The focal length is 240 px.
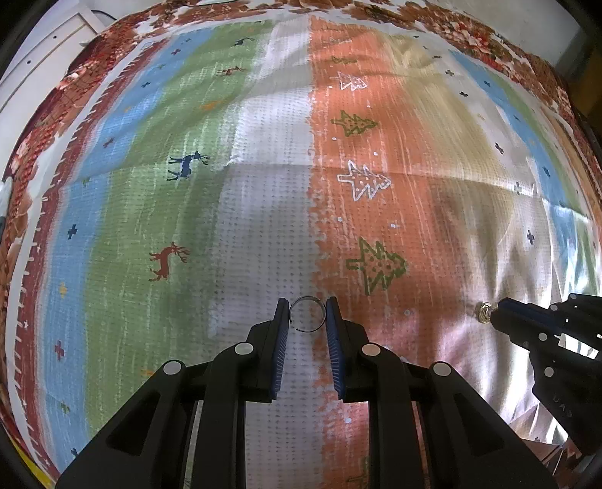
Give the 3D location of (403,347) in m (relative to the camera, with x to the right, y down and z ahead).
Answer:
(0.064, 0.065, 0.128)

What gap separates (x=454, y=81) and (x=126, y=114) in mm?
468

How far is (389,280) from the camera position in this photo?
0.14m

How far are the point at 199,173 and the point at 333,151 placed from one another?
0.11 m

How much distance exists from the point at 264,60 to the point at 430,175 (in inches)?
9.62

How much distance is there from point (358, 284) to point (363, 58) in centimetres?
30.3

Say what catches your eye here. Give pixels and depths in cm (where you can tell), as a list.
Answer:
- white cabinet [35, 62]
- gold earring [483, 313]: 13.5 cm
- striped cloth [264, 188]: 16.2 cm
- thin silver ring [307, 302]

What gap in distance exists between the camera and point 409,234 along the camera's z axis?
0.509ft

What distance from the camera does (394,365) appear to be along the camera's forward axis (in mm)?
66

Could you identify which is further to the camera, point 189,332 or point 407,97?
point 407,97

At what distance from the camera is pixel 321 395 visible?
0.12 meters

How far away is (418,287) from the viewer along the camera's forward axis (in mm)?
141

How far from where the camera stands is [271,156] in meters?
0.17

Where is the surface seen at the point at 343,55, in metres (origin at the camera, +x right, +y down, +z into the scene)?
(0.056, -0.259, 0.240)

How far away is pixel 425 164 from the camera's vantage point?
0.580ft

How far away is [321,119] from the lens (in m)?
0.19

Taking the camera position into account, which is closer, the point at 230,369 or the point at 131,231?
the point at 230,369

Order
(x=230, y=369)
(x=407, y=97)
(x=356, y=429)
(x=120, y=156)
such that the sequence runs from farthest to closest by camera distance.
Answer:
1. (x=407, y=97)
2. (x=120, y=156)
3. (x=356, y=429)
4. (x=230, y=369)
